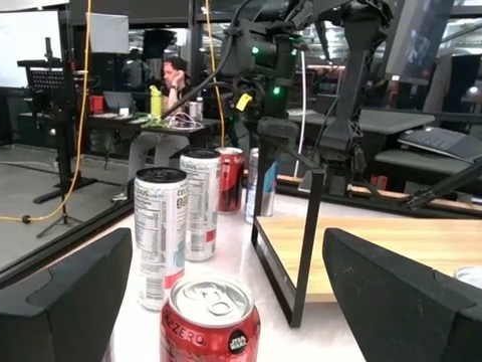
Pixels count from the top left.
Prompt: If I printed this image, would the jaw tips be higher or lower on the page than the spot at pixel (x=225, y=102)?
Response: lower

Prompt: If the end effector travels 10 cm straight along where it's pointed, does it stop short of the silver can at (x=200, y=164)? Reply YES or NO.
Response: YES

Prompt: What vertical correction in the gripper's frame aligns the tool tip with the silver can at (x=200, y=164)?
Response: down by 6.8 cm

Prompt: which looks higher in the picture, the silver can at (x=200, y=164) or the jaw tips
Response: the silver can at (x=200, y=164)

